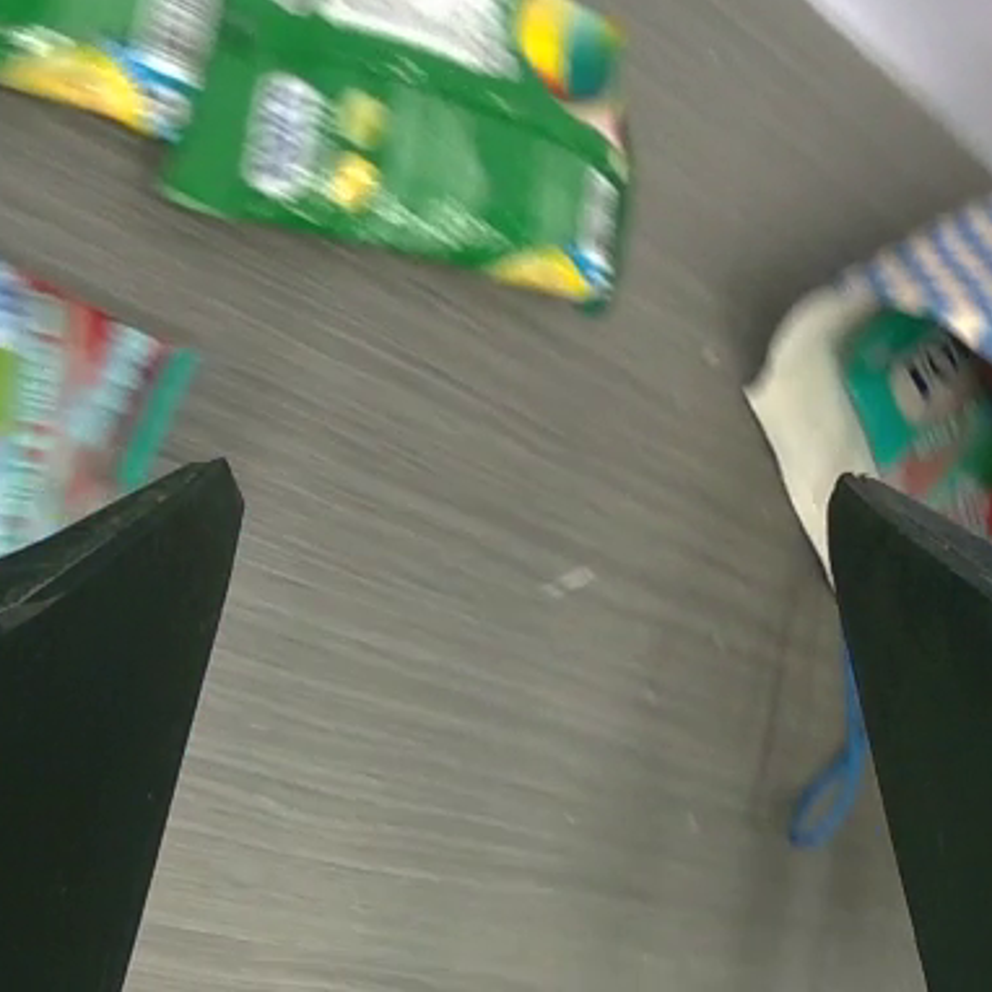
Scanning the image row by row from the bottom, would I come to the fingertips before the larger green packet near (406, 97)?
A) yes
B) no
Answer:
A
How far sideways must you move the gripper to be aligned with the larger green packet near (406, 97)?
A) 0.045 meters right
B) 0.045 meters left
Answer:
B
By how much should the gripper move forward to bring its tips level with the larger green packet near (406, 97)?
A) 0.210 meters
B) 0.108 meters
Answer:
A
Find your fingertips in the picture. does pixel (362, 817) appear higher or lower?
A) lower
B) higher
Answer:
A
